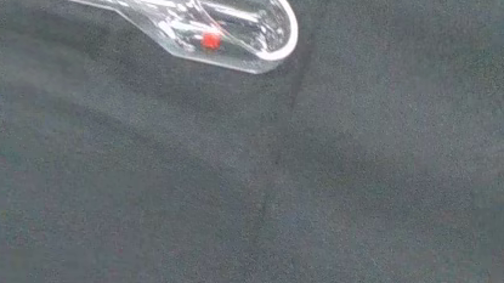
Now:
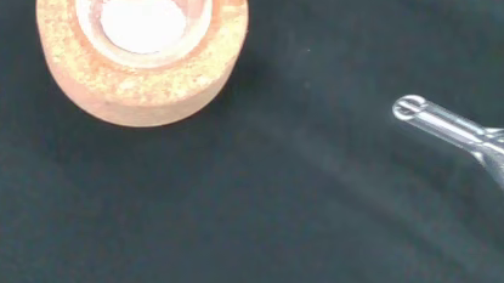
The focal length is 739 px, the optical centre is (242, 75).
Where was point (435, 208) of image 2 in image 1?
[89, 73]
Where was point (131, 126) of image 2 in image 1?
out of view
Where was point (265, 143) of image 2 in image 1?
out of view
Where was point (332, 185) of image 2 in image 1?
out of view
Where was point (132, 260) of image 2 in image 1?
out of view
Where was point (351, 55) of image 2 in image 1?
out of view
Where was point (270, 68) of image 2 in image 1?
out of view
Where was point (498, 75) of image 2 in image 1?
out of view
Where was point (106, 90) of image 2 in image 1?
out of view
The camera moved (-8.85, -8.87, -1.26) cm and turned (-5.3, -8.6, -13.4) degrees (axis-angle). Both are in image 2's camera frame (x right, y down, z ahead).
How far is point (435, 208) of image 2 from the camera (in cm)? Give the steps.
Same point in image 1: (89, 73)
Lens distortion: small
Corrected for the turn = (89, 73) rotated by (5.3, 8.6, 13.4) degrees = (213, -17)
Parallax in y = -17 - 208 = -225 px
Pixels from centre = -17 - 75 = -92 px
Depth = (focal length * move down - pixels from centre * move ahead) / parallax = (739 * (-8.87) - (-92) * (-1.26)) / (-225) = (-6554.93 - 115.92) / (-225) = -6670.85 / (-225) = 29.6 cm
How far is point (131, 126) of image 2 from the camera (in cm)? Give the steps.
Same point in image 1: out of view, so can't triangulate
Estimated depth: about 28.8 cm
